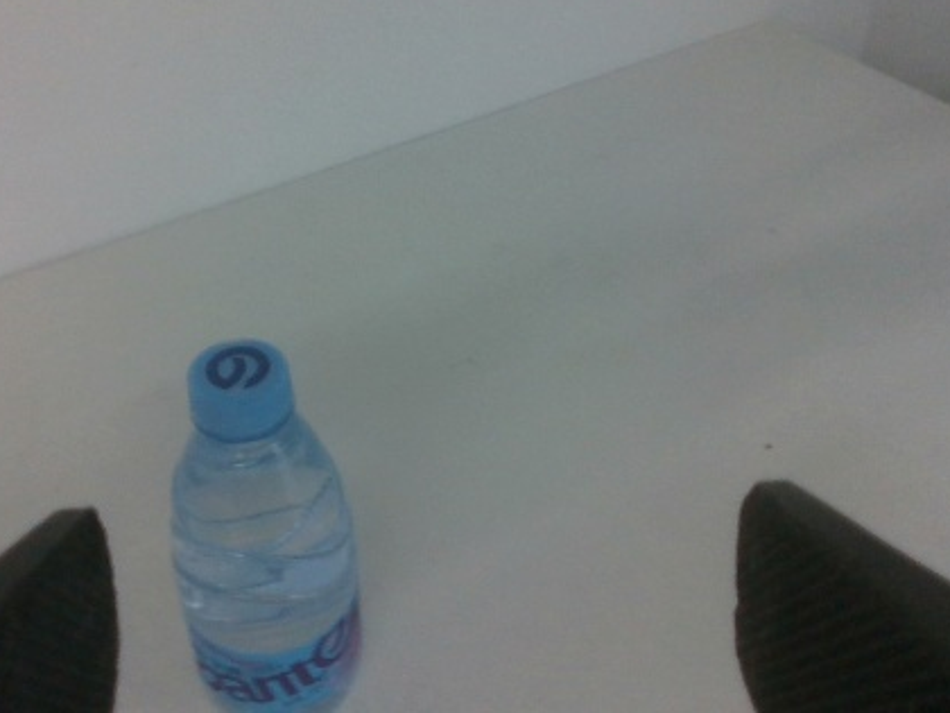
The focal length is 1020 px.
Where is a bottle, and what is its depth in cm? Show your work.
Pixel: (263, 553)
Endpoints: (173, 536), (348, 519)
Apparent span = sqrt((348 - 173)^2 + (536 - 519)^2) = 176 px
True span: about 6.1 cm
Depth = focal length * true span / apparent span = 1020 * 6.1 / 176 = 35.4 cm
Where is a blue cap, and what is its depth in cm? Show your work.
Pixel: (238, 381)
Endpoints: (191, 390), (290, 390)
Apparent span = 290 - 191 = 99 px
True span: about 3.0 cm
Depth = focal length * true span / apparent span = 1020 * 3.0 / 99 = 30.9 cm
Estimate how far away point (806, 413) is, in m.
0.52
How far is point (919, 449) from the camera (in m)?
0.50
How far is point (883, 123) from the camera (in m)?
0.75
